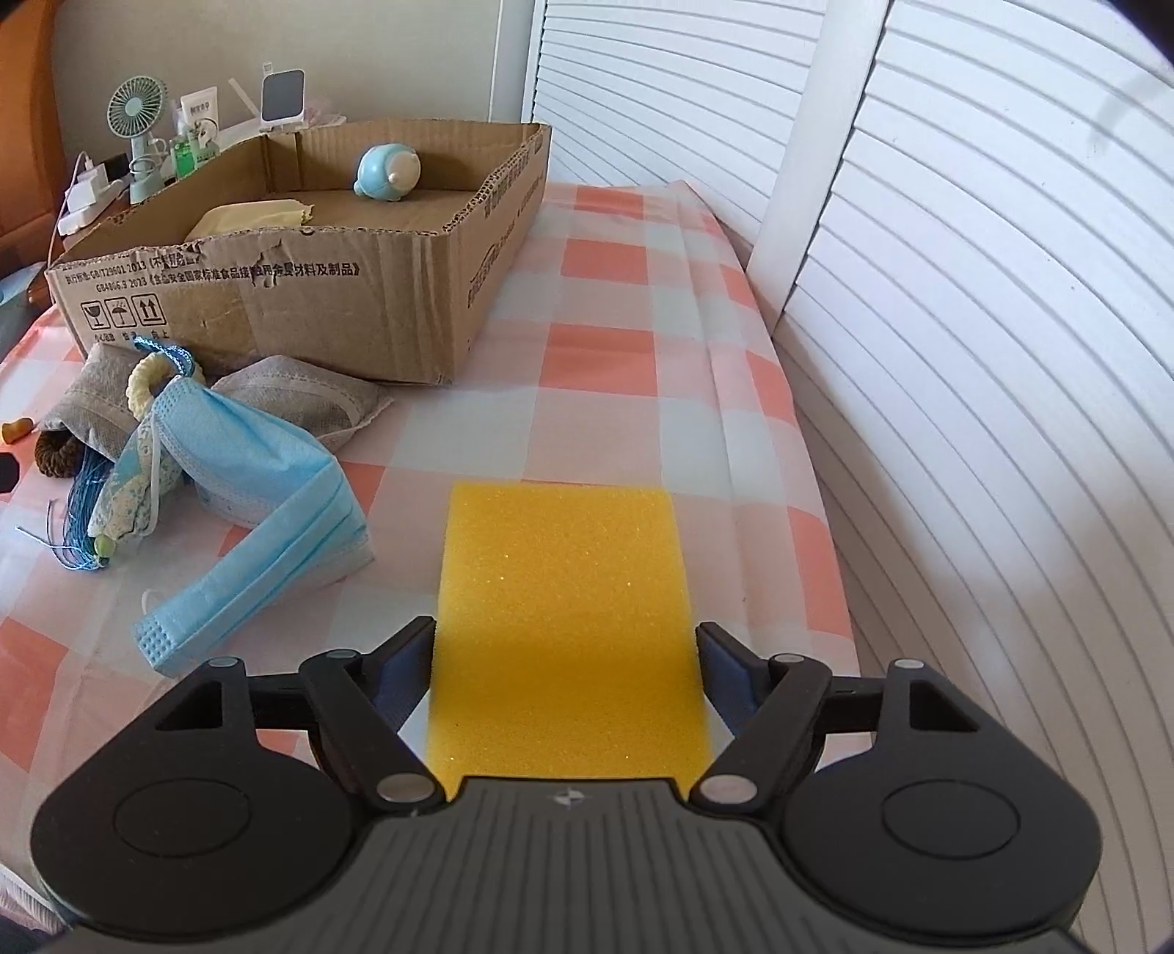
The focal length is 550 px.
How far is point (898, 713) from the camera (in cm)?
7.1
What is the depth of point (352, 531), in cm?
15.8
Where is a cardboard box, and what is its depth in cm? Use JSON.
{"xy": [376, 289], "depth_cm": 19.0}
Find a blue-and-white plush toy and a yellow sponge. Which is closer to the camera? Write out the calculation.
Blue-and-white plush toy: at (389, 170), depth ~ 31.7 cm
Yellow sponge: at (564, 660), depth ~ 12.2 cm
Comparison: 12.2 < 31.7
Closer: yellow sponge
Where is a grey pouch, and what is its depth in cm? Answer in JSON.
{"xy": [328, 405], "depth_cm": 19.9}
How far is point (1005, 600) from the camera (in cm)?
22.2
